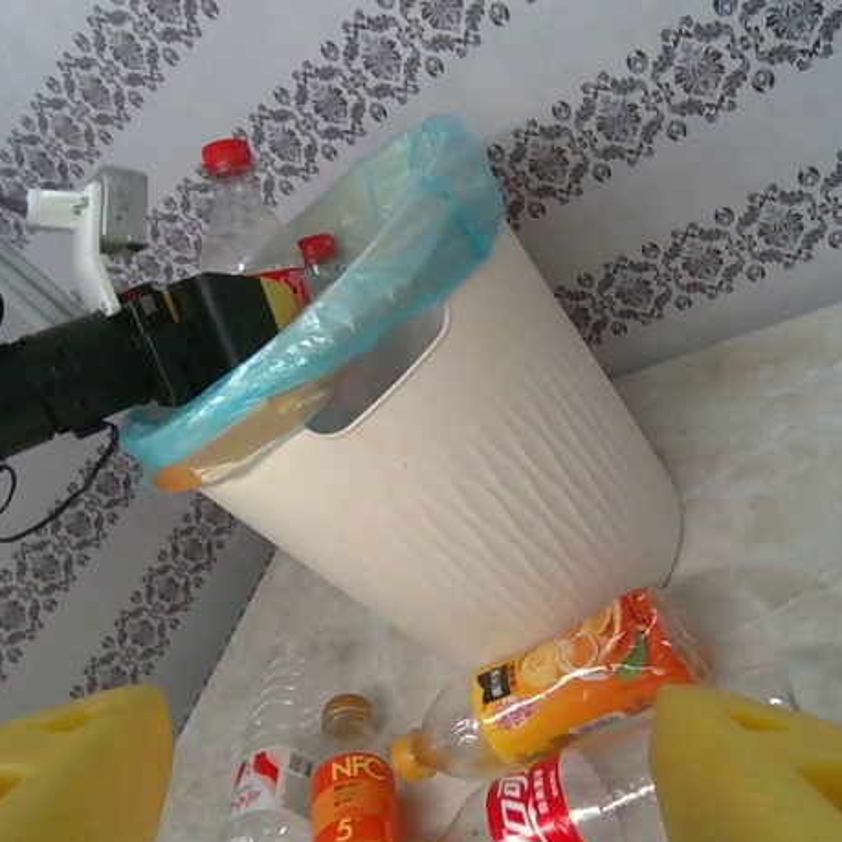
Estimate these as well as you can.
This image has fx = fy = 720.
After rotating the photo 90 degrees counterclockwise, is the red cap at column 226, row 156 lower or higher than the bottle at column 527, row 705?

lower

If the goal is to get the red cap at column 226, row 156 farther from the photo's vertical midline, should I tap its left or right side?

right

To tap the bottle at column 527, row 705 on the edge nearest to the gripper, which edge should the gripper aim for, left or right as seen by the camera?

left

